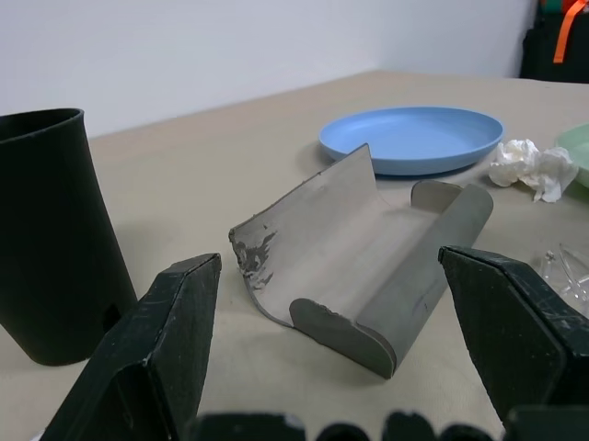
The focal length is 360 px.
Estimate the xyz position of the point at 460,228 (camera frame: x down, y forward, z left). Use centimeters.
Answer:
(0.4, 22.0, -10.0)

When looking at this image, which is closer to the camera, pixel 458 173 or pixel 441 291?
pixel 441 291

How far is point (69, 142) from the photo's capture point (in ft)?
0.523

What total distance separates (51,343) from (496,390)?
0.199 metres

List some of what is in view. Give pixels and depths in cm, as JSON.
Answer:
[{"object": "case", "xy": [368, 266], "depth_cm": 23.6}]

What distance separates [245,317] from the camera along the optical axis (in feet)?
0.686

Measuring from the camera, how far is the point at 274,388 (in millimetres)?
168

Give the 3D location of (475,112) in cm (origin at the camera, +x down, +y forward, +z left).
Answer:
(-13.0, 42.7, -21.3)

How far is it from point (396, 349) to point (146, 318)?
120 millimetres

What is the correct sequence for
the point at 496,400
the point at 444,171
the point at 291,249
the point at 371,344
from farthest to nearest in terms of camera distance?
the point at 444,171, the point at 291,249, the point at 371,344, the point at 496,400

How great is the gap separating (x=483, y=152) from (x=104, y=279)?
1.079ft

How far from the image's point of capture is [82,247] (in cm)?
17.3

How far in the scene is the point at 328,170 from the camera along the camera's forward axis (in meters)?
0.263

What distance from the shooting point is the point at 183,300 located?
72 mm

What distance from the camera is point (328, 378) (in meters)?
0.169

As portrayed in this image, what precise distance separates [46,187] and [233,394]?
0.123 metres

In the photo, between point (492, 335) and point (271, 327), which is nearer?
point (492, 335)

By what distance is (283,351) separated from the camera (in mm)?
186
